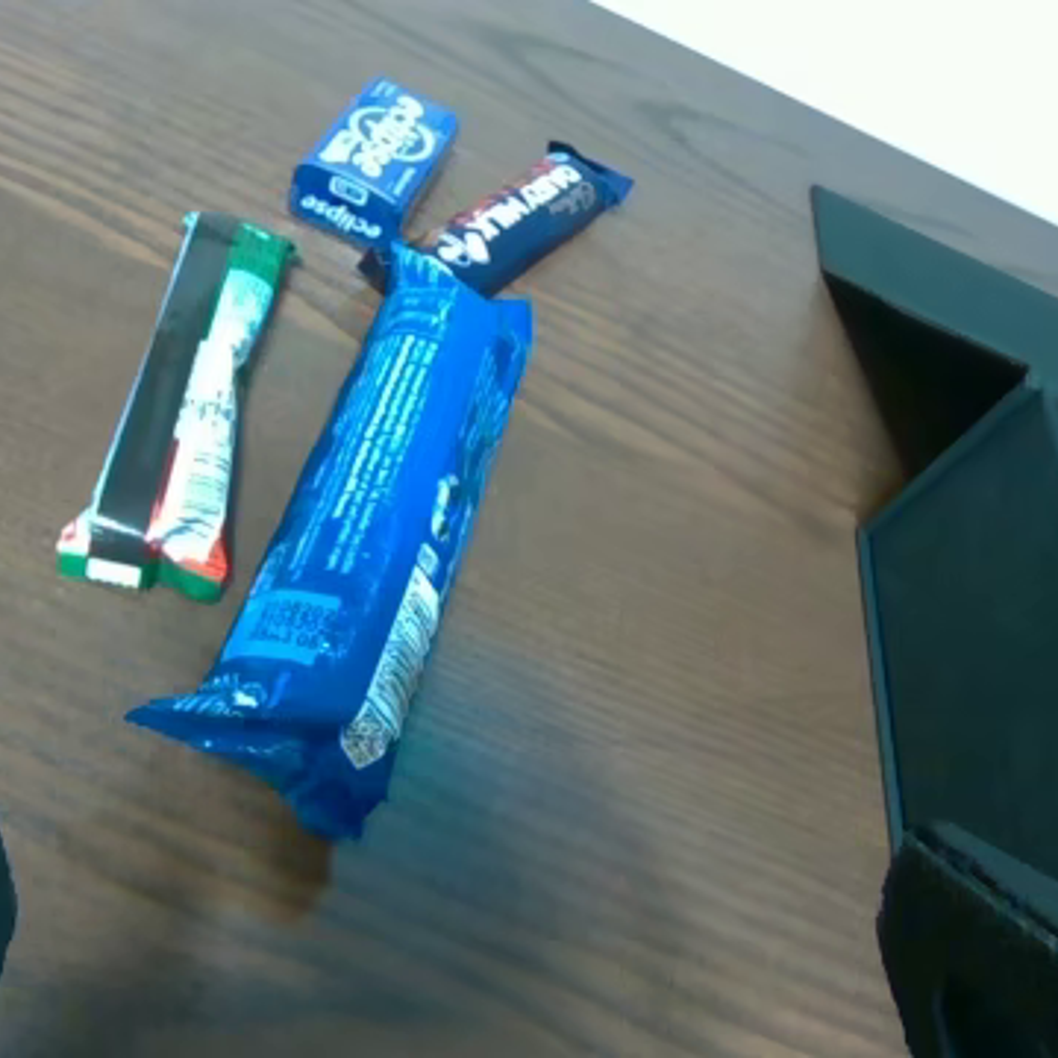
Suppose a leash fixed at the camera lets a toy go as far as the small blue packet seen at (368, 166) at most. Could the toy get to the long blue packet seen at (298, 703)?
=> yes
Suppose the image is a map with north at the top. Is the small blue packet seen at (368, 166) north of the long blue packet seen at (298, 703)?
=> yes
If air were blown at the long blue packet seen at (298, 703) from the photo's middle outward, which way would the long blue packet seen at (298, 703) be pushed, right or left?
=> left
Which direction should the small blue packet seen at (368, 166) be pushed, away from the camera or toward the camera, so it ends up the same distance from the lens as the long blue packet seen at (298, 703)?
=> toward the camera
